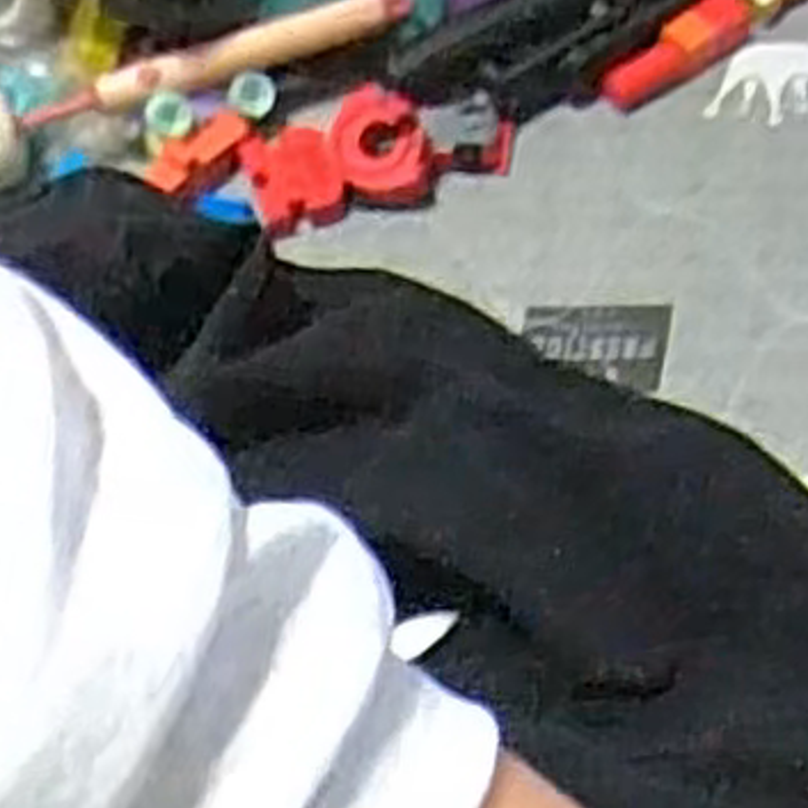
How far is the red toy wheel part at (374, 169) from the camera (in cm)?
73.8
